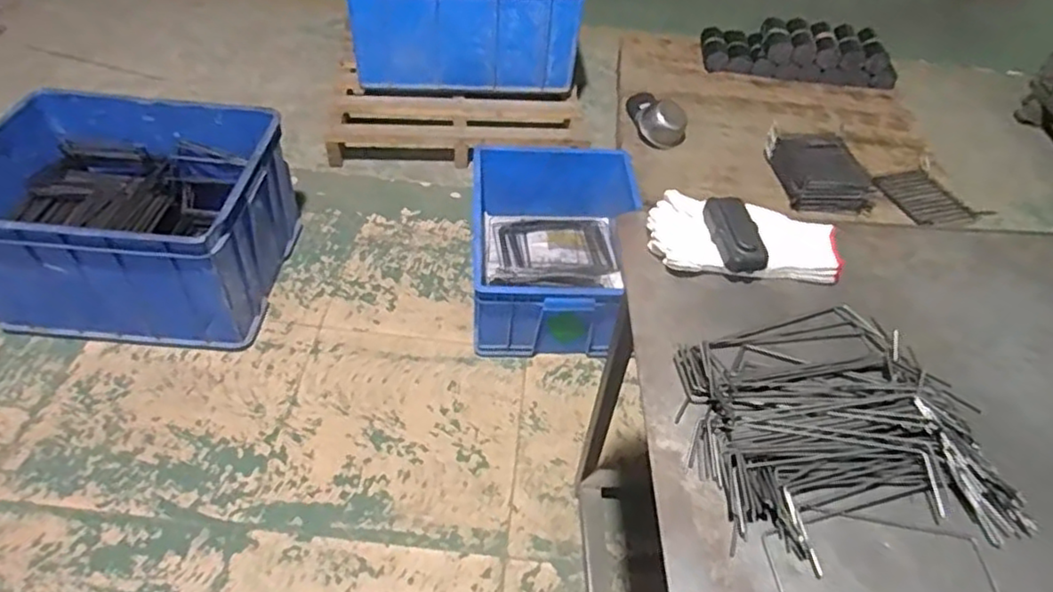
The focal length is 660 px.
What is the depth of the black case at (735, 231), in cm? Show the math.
Endpoints: (719, 197), (750, 274)
Actual size: about 9.6 cm
Size in the image = sqrt((750 - 719)^2 + (274 - 197)^2) = 83 px
Depth = focal length * actual size / size in the image = 660 * 9.6 / 83 = 76.3 cm
